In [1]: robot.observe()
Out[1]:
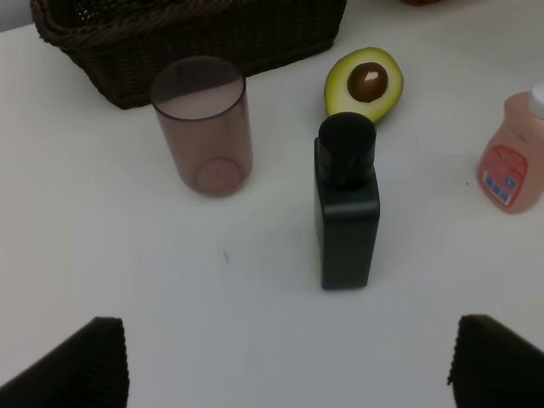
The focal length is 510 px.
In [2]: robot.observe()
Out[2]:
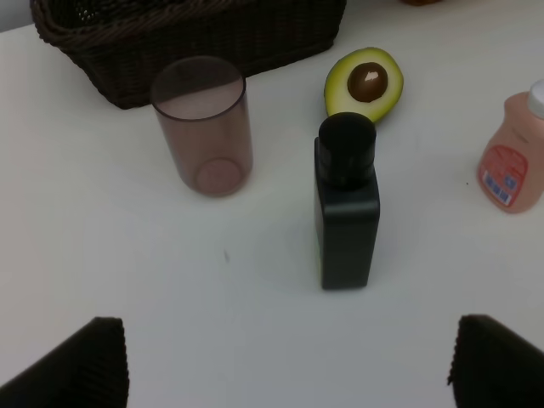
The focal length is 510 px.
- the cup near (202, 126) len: 0.111m
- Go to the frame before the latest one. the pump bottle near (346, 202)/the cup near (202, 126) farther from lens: the cup
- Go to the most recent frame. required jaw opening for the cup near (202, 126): 0.064m
